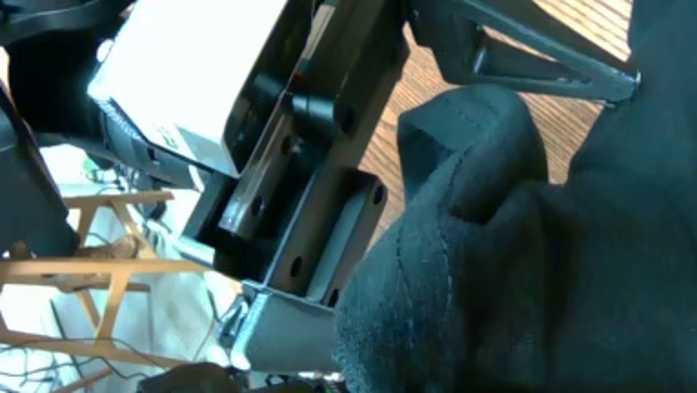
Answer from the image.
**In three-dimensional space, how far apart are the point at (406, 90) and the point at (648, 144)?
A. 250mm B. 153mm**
A

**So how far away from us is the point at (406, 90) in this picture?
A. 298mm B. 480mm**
B

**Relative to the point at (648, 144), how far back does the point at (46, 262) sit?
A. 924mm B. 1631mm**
B

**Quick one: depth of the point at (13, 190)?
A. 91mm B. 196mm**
B

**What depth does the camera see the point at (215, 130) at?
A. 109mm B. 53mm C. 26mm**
A

